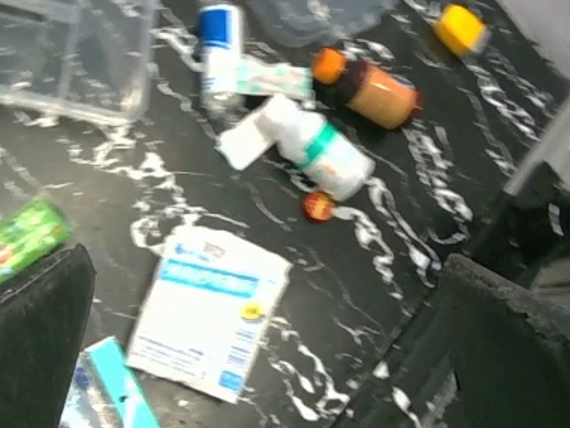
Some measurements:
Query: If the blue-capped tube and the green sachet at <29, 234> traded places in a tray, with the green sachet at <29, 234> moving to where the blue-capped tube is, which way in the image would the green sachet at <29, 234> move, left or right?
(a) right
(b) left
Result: (a) right
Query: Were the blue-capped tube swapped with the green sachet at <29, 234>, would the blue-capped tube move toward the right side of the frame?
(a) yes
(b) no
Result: (b) no
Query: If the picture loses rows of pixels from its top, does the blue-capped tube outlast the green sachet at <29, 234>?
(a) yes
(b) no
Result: (b) no
